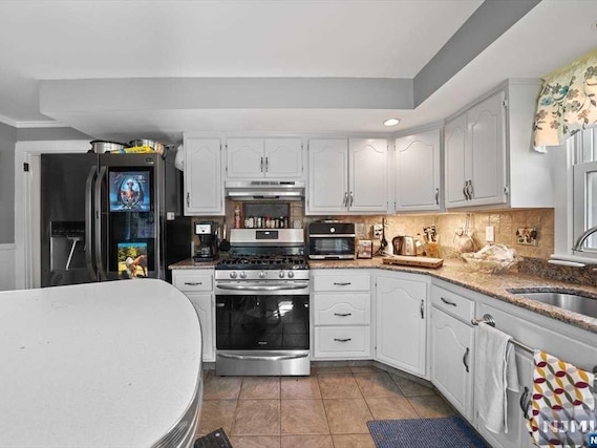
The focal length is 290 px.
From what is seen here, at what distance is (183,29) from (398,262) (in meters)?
2.19

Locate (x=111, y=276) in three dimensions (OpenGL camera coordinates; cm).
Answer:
(-151, -42, -226)

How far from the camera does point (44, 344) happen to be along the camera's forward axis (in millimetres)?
604

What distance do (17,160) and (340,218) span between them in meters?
3.29

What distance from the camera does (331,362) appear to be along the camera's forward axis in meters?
2.49

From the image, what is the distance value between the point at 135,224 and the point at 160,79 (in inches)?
44.6

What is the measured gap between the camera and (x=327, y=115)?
2.27m

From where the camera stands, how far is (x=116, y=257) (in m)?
2.28

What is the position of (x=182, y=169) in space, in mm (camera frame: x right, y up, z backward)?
(-1091, 509, -2651)

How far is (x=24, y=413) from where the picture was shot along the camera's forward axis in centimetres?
38

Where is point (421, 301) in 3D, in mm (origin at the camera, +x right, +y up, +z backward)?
(906, -576, -2182)

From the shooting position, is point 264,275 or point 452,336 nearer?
point 452,336

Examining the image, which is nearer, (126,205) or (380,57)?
(380,57)

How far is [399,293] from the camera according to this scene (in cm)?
230

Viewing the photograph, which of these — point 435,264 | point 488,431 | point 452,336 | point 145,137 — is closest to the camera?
point 488,431

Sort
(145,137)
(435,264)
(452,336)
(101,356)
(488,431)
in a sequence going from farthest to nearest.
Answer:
(145,137), (435,264), (452,336), (488,431), (101,356)

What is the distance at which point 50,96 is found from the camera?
203 cm

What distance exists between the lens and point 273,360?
7.61ft

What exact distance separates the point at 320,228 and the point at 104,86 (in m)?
2.03

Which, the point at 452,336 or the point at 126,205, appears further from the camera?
the point at 126,205

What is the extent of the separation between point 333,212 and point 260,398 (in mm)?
1624

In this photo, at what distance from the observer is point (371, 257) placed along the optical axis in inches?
112

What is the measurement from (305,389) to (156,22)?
2.55m
